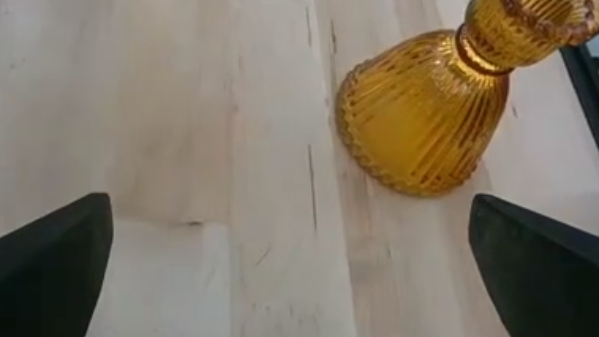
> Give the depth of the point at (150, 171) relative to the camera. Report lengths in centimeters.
~19.8cm.
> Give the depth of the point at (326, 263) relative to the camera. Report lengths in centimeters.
~20.9cm.
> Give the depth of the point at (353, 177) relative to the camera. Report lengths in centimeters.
~22.6cm.
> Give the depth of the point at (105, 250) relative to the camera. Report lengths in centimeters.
~10.2cm.
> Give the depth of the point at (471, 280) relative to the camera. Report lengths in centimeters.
~22.8cm.
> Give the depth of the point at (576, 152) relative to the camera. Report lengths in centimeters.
~27.0cm.
